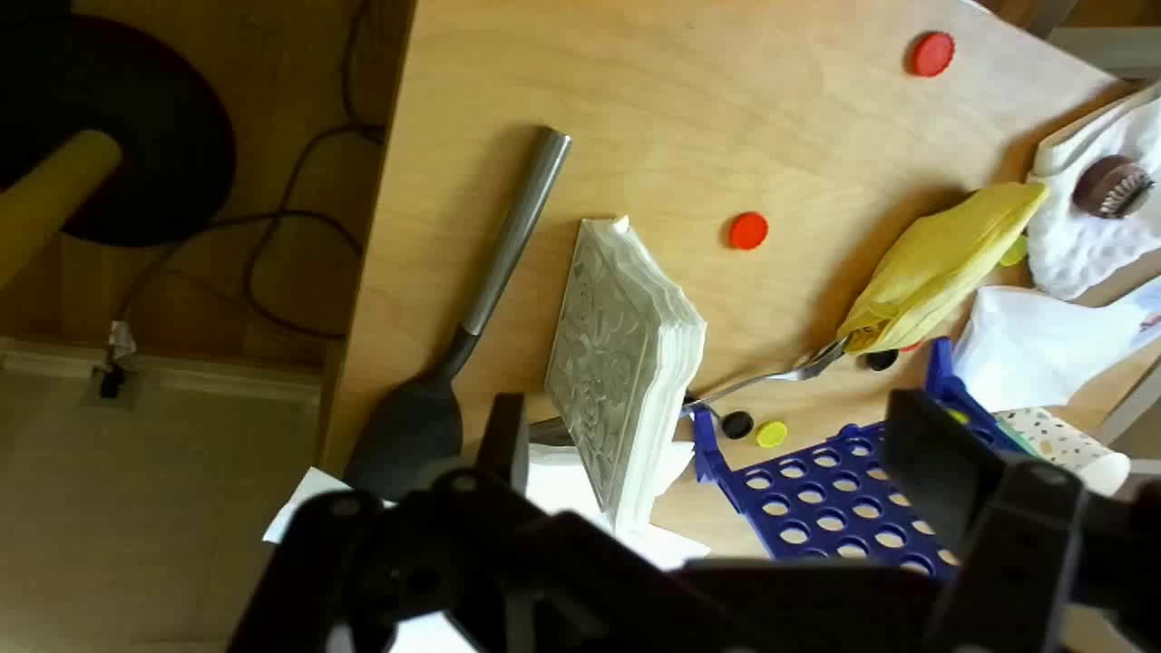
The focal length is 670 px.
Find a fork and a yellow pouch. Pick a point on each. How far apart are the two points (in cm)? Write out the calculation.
Fork: pixel (817, 360), depth ~ 63.3 cm
Yellow pouch: pixel (943, 265), depth ~ 56.8 cm
Gap in the image plane ~ 12.0 cm
Depth gap = 63.3 - 56.8 = 6.5 cm
Distance = sqrt(gap in the image plane**2 + depth gap**2) = sqrt(12.0**2 + 6.5**2) = 13.6 cm
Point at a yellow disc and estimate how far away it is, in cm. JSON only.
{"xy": [772, 433], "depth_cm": 67.6}
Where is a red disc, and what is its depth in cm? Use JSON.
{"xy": [749, 230], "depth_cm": 54.3}
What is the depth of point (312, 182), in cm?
120.0
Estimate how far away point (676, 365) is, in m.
0.38
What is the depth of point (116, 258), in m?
1.17
